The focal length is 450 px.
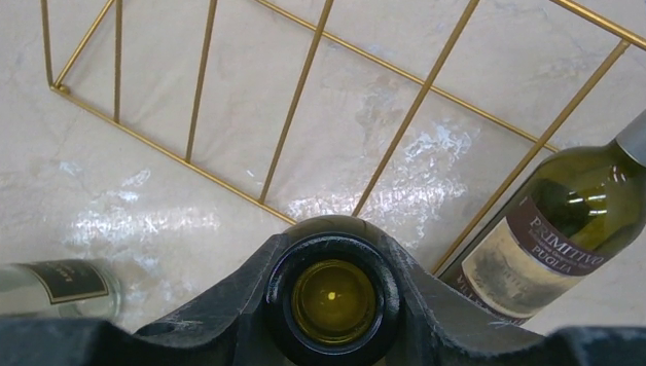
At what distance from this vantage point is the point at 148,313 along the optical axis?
449 millimetres

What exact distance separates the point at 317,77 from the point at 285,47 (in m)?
0.05

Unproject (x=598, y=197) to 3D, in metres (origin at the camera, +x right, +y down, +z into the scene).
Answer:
(0.162, 0.009, 0.256)

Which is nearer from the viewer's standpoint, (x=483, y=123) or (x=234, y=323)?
(x=234, y=323)

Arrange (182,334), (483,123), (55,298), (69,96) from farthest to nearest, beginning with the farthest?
(69,96) → (483,123) → (55,298) → (182,334)

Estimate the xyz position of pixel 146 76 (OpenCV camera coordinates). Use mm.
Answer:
(-186, -112, 479)

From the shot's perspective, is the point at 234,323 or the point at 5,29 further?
the point at 5,29

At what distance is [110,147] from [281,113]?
18.2cm

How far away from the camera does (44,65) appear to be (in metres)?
0.49

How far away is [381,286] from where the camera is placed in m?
0.11

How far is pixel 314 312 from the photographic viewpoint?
10.7 centimetres

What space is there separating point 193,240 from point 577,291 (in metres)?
0.38

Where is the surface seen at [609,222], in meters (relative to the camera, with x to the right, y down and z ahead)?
(0.169, 0.023, 0.255)

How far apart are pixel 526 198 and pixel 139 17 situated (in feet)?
1.41

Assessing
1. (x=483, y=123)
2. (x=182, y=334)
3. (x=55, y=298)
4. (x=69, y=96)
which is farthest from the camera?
(x=69, y=96)

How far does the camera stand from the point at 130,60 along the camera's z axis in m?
0.48

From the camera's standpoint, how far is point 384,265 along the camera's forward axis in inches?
4.31

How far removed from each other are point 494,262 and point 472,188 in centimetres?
14.6

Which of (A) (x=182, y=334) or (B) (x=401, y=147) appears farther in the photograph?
(B) (x=401, y=147)

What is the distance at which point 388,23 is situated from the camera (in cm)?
46.7

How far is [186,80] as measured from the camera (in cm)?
47.6

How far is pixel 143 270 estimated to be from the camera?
0.46 metres

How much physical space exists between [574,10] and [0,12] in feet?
1.85
